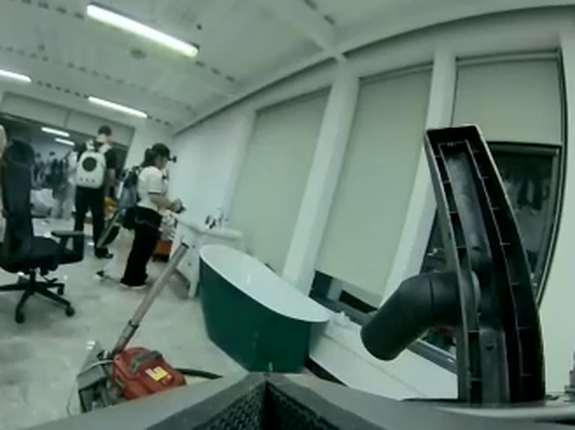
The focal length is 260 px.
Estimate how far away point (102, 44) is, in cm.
281.5
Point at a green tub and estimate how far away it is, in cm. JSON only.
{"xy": [256, 315], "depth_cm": 165.6}
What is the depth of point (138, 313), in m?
0.82
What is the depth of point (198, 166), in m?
4.48
